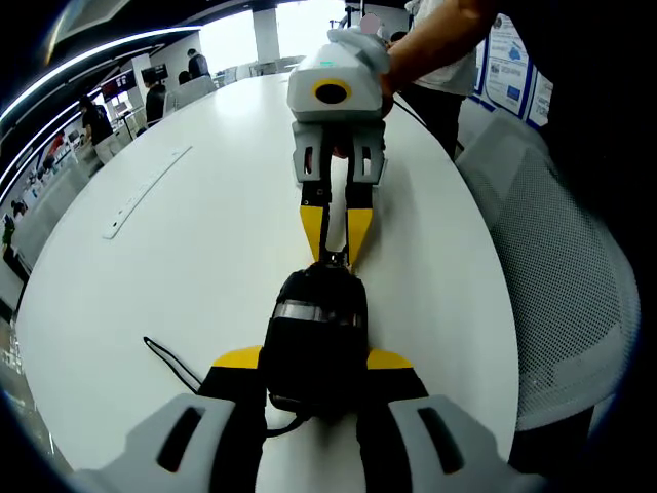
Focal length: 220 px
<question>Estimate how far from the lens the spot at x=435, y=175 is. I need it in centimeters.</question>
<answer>Roughly 30 centimeters from the viewpoint.</answer>
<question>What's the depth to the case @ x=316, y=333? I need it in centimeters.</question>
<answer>Roughly 8 centimeters.</answer>
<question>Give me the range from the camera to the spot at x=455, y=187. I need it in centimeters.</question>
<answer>I'd say 28 centimeters.</answer>
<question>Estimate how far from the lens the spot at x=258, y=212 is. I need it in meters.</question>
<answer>Looks like 0.25 meters.</answer>
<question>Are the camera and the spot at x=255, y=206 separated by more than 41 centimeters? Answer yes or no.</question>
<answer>no</answer>
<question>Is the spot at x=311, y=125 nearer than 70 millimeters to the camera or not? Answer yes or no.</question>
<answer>no</answer>
